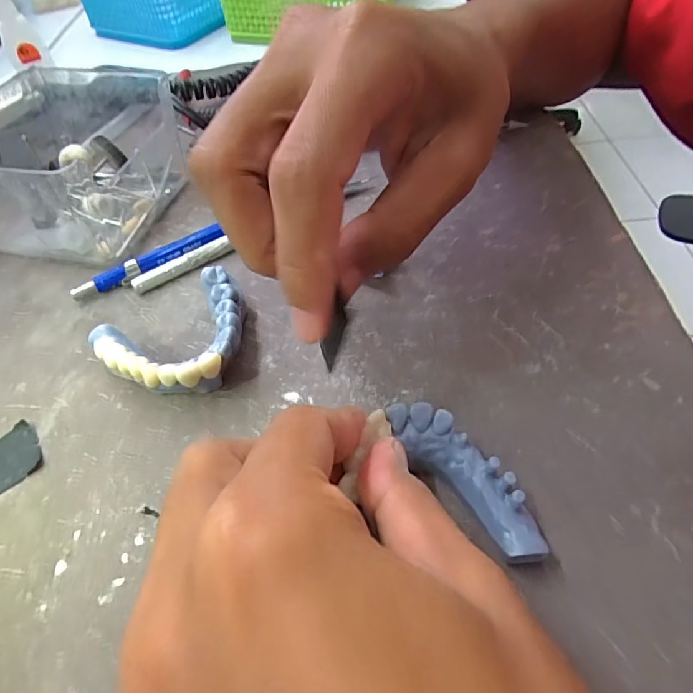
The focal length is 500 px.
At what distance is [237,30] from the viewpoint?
1.345 ft

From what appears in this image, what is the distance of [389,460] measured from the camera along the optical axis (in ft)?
0.481

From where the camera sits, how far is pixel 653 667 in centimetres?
14.2

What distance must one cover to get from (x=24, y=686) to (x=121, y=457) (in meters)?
0.070

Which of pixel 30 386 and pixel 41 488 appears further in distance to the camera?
pixel 30 386

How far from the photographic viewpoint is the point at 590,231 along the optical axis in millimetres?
243

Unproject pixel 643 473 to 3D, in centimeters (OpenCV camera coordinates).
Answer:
(9.6, 4.1, 17.2)

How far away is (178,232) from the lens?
0.863 ft

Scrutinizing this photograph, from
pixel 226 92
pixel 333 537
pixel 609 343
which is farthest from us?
pixel 226 92

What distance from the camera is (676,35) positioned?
274 millimetres

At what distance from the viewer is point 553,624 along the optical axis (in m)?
0.148

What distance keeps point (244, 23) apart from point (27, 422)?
1.212ft

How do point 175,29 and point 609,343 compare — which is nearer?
point 609,343

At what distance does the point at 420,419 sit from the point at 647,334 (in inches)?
4.18

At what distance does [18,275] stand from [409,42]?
22.8 cm

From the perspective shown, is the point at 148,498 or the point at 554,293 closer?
the point at 148,498

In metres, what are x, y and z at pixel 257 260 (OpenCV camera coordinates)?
(-0.026, -0.025, 0.143)

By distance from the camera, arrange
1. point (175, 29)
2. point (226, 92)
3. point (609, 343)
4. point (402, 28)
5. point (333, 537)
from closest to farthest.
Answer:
point (333, 537)
point (402, 28)
point (609, 343)
point (226, 92)
point (175, 29)

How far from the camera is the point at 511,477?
157 millimetres

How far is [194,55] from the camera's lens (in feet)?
1.387

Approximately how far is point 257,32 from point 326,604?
0.453 meters

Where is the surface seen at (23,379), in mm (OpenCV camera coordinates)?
(-139, 14, 208)

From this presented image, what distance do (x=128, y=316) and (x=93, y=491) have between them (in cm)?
8.3
